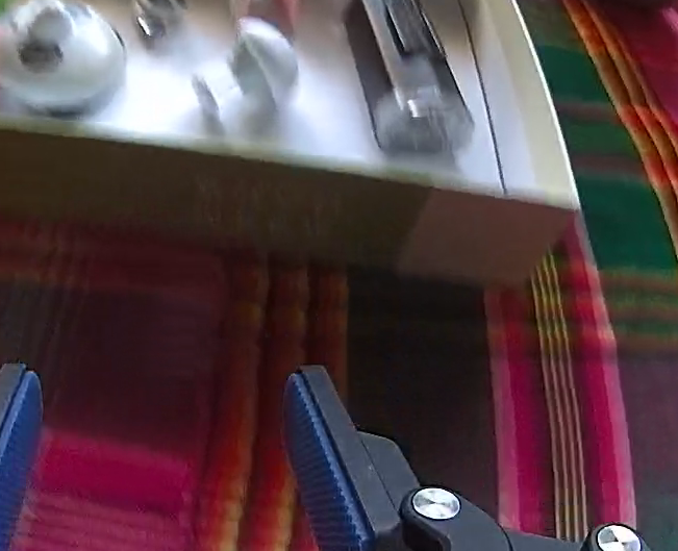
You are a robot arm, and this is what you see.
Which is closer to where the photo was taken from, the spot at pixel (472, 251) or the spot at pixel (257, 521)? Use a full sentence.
Of the spot at pixel (472, 251) and the spot at pixel (257, 521), the shallower in depth is the spot at pixel (257, 521).
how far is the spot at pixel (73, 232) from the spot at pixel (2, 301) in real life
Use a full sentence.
From the spot at pixel (2, 301) to the spot at pixel (73, 232) it is 1.0 inches.
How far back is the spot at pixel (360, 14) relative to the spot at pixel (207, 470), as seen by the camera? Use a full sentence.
Behind the spot at pixel (207, 470), at a greater camera distance, sits the spot at pixel (360, 14), by 2.8 inches.
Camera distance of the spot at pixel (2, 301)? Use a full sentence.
The distance between the lens and the spot at pixel (2, 301) is 5.4 inches.
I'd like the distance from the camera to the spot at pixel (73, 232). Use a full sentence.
From the lens, the spot at pixel (73, 232) is about 6.0 inches away.
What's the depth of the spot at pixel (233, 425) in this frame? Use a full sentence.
Measured from the camera, the spot at pixel (233, 425) is 5.3 inches away.
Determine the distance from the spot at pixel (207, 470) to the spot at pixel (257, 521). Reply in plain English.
Straight-line distance, the spot at pixel (207, 470) to the spot at pixel (257, 521): 0.6 inches.
